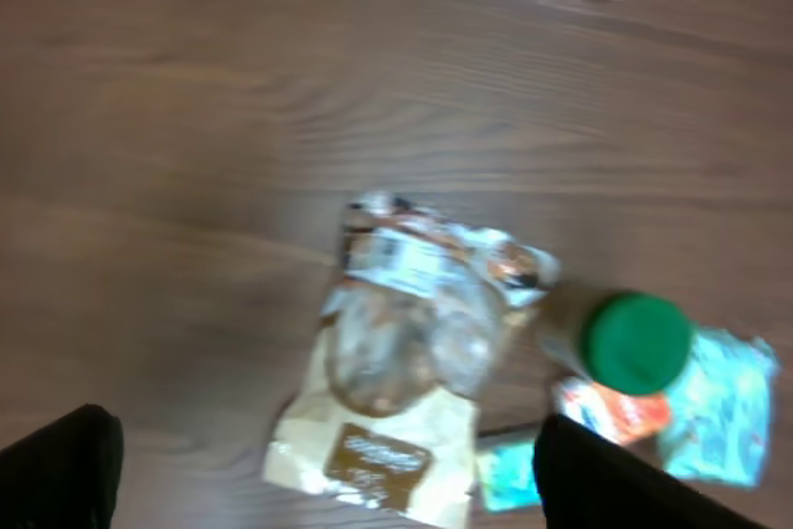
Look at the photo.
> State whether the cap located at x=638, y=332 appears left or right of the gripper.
Pretty sure it's right.
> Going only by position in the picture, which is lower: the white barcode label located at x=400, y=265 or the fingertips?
In the picture, the fingertips appear lower than the white barcode label located at x=400, y=265.
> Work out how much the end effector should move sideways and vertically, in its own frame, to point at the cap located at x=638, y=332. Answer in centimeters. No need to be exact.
The sideways and vertical offset from the gripper's axis to the cap located at x=638, y=332 is 20 cm to the right and 10 cm down.
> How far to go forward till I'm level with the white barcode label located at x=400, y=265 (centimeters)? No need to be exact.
Roughly 24 cm ahead of the tips.
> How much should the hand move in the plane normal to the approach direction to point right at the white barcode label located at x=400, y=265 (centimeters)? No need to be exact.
Shift 5 cm to the right and 8 cm down.
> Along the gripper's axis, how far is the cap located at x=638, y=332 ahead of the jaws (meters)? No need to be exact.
About 0.18 m along the axis.
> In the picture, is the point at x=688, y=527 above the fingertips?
No.
